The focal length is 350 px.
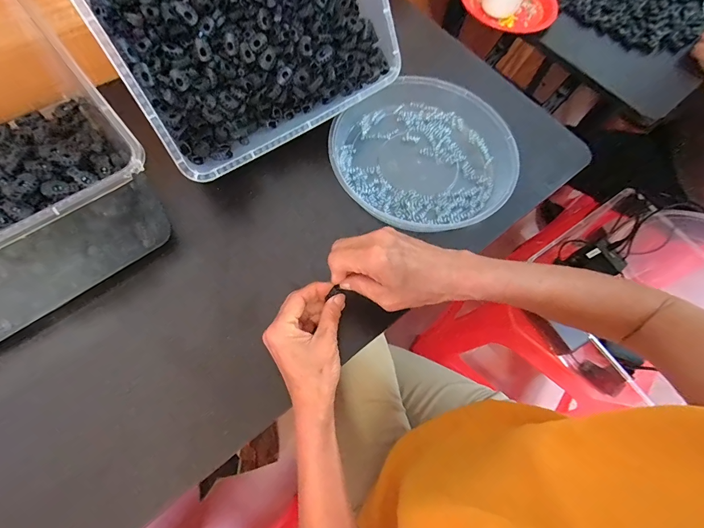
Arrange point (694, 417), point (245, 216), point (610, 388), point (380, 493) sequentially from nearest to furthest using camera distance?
point (694, 417)
point (380, 493)
point (245, 216)
point (610, 388)

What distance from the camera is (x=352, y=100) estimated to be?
0.429m

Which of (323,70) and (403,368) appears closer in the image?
(323,70)

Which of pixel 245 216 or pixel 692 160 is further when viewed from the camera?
pixel 692 160

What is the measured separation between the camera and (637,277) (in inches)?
30.08

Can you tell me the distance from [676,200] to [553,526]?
0.831 meters

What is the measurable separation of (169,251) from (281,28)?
29.5cm

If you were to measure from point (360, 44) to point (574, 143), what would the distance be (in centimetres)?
34.4

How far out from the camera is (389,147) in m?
0.479

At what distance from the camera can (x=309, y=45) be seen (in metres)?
0.407

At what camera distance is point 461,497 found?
27.5cm

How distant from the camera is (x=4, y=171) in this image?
0.337m

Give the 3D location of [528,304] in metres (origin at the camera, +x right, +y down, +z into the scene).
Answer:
(0.162, 0.037, 0.322)

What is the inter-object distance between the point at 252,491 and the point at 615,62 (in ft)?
4.277

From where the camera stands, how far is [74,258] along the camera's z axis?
1.116 feet

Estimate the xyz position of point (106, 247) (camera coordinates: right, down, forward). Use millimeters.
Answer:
(-249, -17, 354)

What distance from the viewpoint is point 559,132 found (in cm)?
52.3

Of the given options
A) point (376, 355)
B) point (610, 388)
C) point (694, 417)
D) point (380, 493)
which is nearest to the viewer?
point (694, 417)

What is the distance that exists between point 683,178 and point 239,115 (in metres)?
0.865

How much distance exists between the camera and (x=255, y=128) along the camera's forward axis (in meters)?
0.423

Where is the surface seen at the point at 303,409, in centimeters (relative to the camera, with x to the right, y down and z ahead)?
(-4.1, 12.6, 30.1)

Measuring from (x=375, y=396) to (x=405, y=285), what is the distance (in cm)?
25.8

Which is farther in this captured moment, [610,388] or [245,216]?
[610,388]
